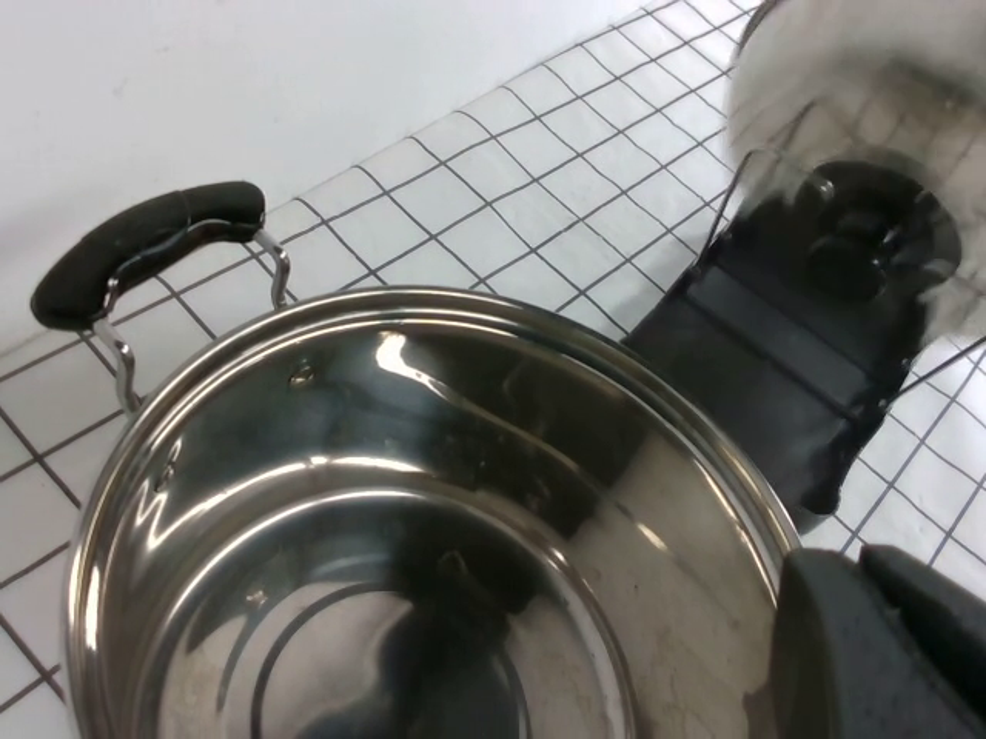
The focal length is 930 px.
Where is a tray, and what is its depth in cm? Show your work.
Pixel: (769, 362)
Endpoints: (729, 226), (896, 393)
Size in the image = √((896 − 729)² + (393 − 226)²) = 236 px
Actual size ≈ 13.8 cm
Depth = focal length × actual size / size in the image = 930 × 13.8 / 236 = 54.4 cm
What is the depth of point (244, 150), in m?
0.47
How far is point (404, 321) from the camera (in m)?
0.34
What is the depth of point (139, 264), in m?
0.27
